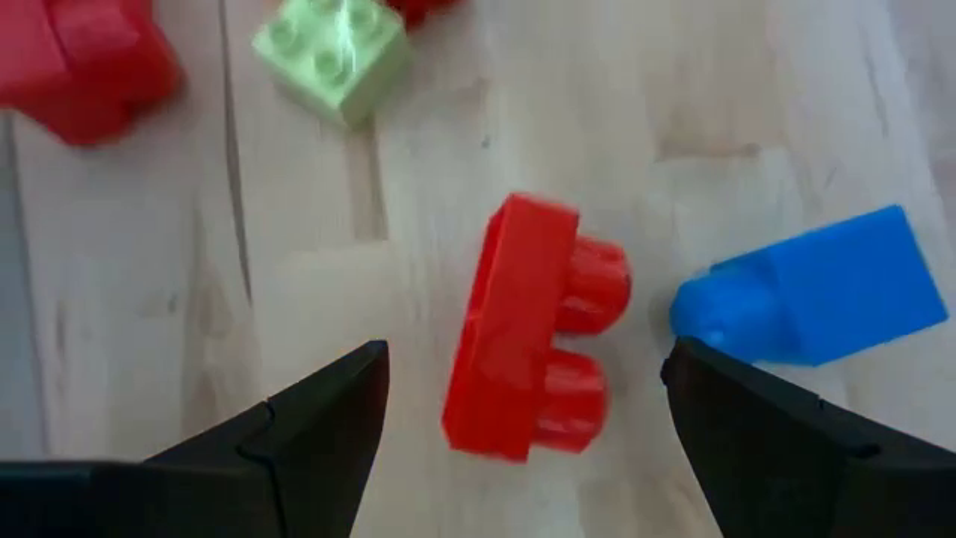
Starting from the current fingertip position, how should the arm move in the gripper frame to reach the blue block located at (814, 283)? Roughly is fine. -> Right by 7 centimeters, up by 1 centimeter, forward by 1 centimeter
Compute the depth of the red block located at (531, 331) in camera coordinates. Roughly is fine. -> 11 centimeters
